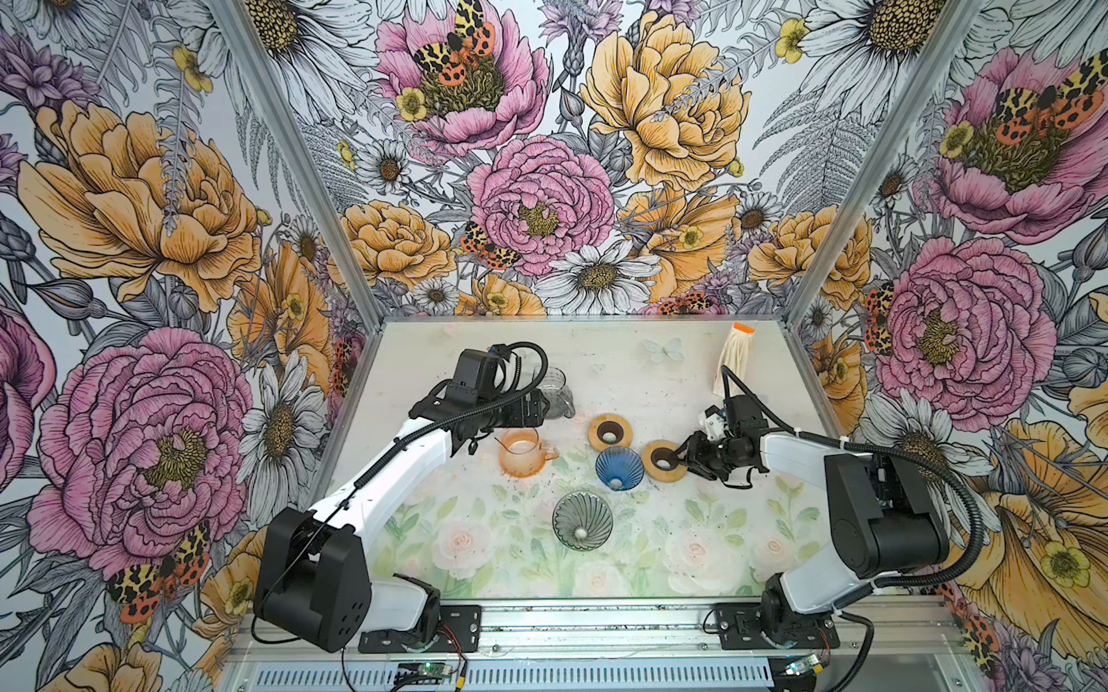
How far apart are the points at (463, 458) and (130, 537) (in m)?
0.527
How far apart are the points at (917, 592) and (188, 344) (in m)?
1.332
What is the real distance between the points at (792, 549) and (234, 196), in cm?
119.6
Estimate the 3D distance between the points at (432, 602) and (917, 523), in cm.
64.6
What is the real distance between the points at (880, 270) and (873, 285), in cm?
3.6
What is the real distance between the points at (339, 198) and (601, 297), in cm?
68.4
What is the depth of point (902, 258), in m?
0.881
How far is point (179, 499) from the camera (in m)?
0.643
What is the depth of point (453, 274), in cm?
116.4
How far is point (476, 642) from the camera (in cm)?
73.8
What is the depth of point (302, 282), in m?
0.945
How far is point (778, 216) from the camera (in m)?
1.043
